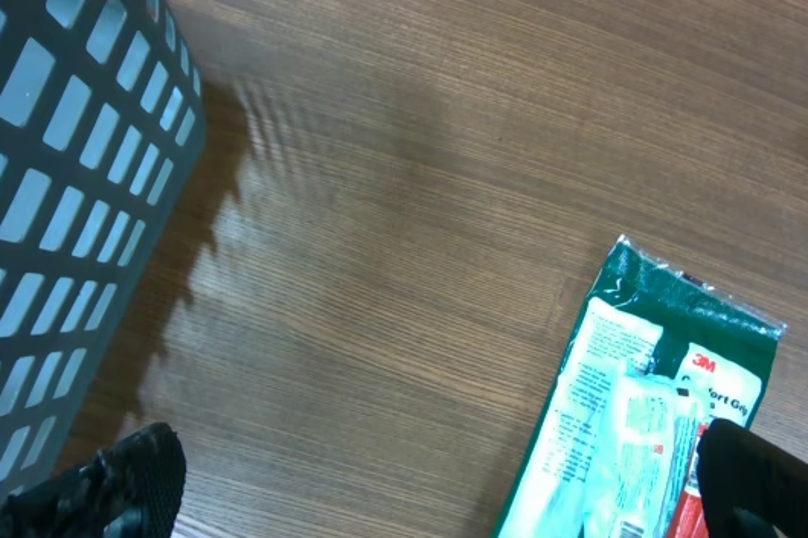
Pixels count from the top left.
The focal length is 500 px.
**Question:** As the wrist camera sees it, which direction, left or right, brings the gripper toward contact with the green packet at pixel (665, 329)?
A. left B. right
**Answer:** B

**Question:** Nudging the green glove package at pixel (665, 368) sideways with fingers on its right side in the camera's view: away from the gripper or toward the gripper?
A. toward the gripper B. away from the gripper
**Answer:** A

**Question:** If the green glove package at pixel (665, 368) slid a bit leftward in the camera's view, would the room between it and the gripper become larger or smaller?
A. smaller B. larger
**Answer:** A

